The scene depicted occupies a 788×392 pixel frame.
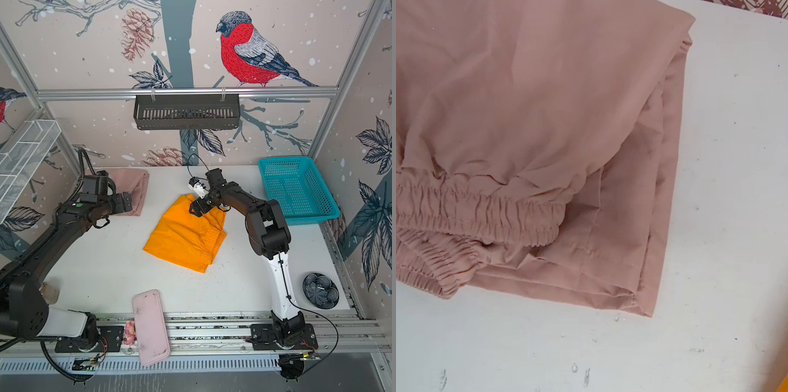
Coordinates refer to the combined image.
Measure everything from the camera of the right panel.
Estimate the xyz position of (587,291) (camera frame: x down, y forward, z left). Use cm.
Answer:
(6.6, 26.5, 0.2)

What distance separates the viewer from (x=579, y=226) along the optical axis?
10.75 inches

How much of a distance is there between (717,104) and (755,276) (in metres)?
0.158

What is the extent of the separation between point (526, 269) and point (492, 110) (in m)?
0.118

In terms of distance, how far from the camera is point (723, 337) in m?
0.266

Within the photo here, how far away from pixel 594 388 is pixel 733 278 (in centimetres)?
13.6

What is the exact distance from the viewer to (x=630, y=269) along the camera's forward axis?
25.6 centimetres

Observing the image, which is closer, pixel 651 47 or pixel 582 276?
pixel 582 276

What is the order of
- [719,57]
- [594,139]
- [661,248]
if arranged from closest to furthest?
1. [594,139]
2. [661,248]
3. [719,57]

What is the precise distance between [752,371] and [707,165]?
0.545 ft

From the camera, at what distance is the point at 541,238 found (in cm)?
25.2

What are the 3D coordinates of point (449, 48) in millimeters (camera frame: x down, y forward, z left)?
(-106, 308, 109)

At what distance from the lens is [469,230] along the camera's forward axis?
259 millimetres

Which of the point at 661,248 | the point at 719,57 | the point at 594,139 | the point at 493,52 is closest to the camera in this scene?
the point at 594,139

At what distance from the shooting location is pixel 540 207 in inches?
9.82

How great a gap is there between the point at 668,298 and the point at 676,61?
20.4 cm

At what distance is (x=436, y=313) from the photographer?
0.268m

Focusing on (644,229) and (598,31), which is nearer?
(644,229)

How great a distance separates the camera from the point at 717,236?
29.7cm

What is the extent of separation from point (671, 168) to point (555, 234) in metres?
0.116

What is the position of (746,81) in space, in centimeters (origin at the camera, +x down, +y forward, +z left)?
(-10.5, 35.8, -15.4)

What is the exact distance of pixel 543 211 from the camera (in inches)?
9.83

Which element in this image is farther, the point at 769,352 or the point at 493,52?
the point at 493,52
